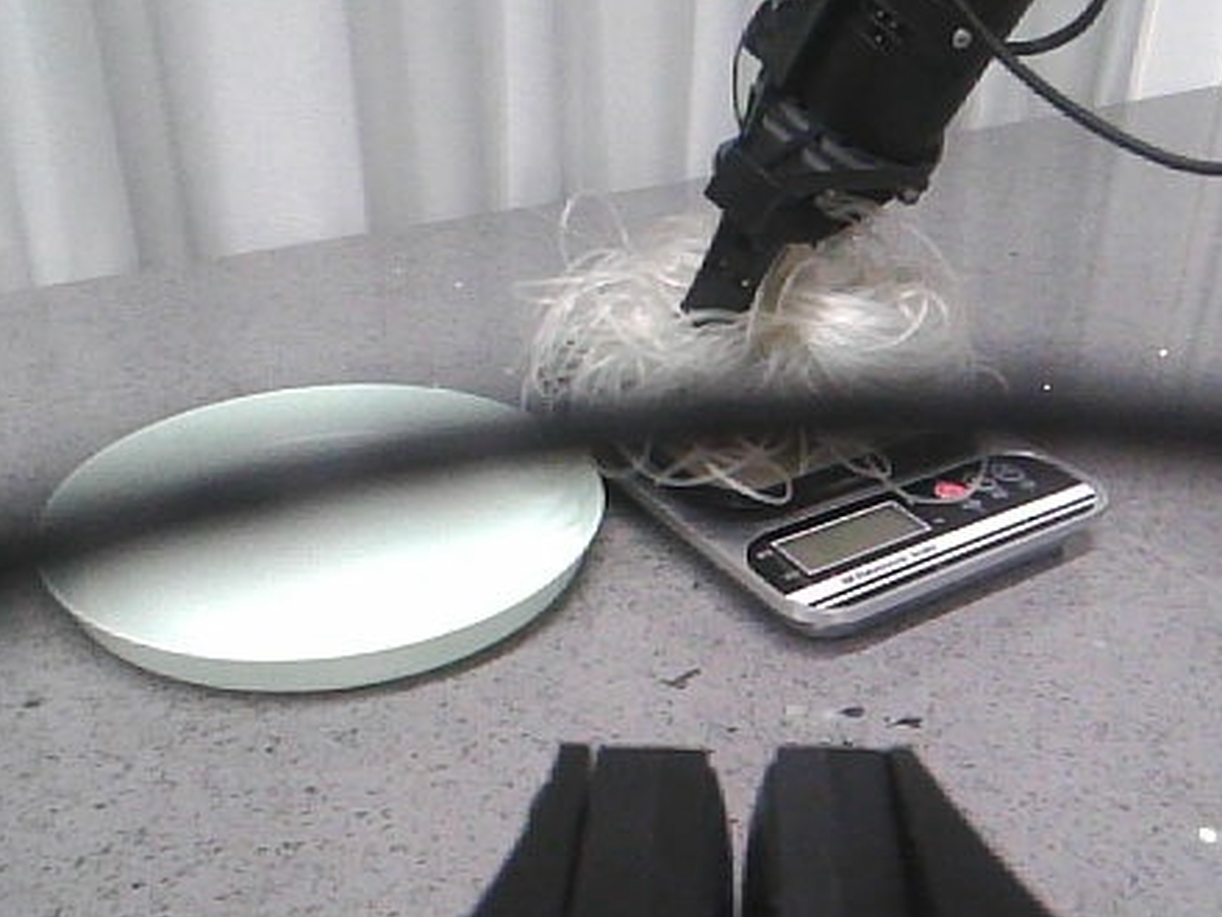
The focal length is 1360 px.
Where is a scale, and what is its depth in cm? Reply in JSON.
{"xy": [862, 548], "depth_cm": 45.9}
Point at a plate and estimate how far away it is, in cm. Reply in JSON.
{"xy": [373, 582], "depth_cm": 45.8}
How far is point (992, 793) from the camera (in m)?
0.386
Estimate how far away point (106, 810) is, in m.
0.368
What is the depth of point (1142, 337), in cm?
69.2
